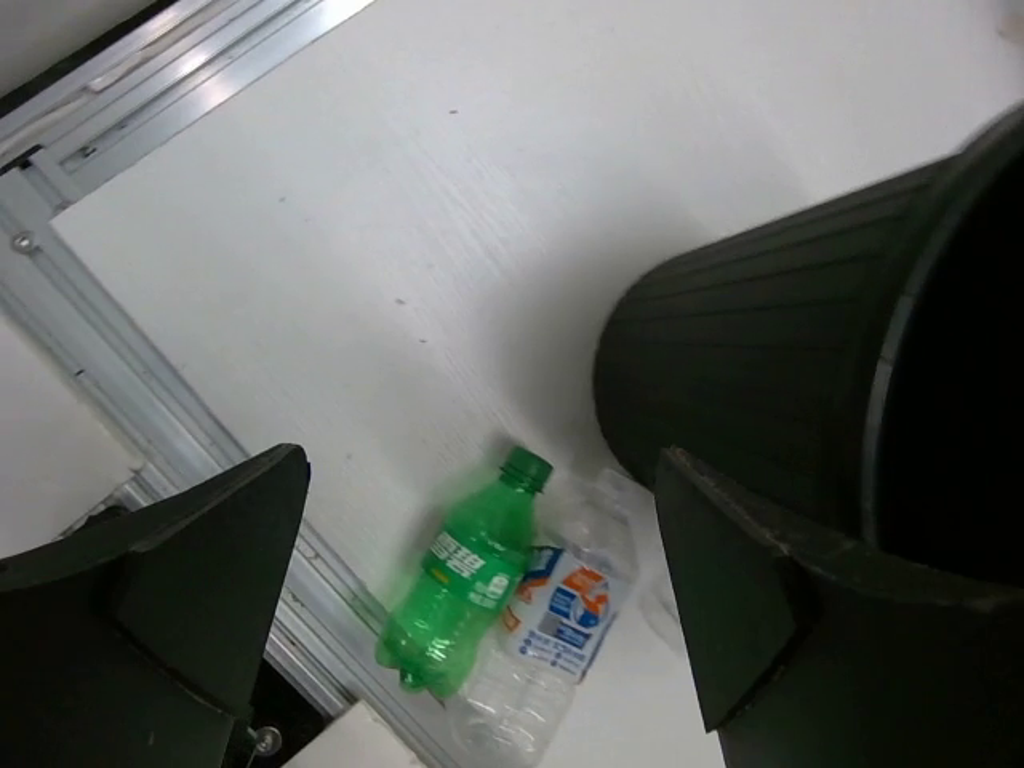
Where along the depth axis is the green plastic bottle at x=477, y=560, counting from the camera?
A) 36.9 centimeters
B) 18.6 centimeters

A) 36.9 centimeters

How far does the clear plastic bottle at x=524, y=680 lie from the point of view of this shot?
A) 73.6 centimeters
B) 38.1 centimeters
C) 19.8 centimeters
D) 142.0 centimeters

B) 38.1 centimeters

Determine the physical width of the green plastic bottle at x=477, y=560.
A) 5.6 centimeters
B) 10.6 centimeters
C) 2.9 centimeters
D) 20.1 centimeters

A) 5.6 centimeters

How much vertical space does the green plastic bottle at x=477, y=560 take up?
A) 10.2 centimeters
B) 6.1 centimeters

B) 6.1 centimeters

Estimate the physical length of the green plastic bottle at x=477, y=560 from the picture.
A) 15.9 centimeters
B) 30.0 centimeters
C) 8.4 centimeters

A) 15.9 centimeters

